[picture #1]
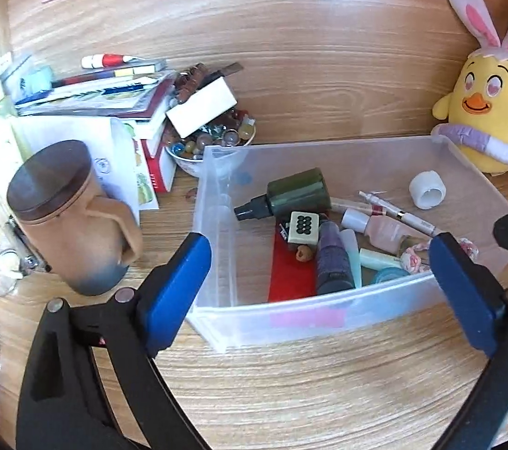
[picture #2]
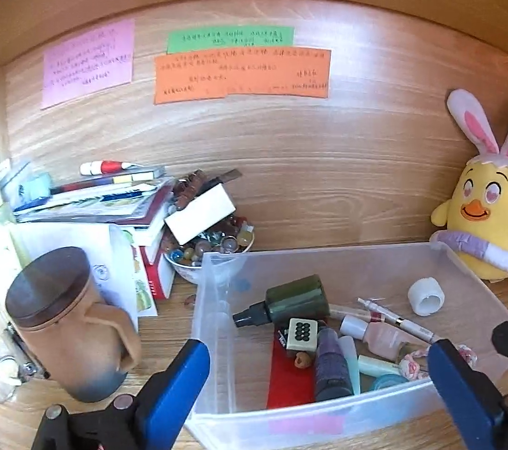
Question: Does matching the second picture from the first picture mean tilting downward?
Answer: no

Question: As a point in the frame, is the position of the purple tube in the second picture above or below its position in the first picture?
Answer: below

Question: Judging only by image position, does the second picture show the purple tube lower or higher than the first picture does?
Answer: lower

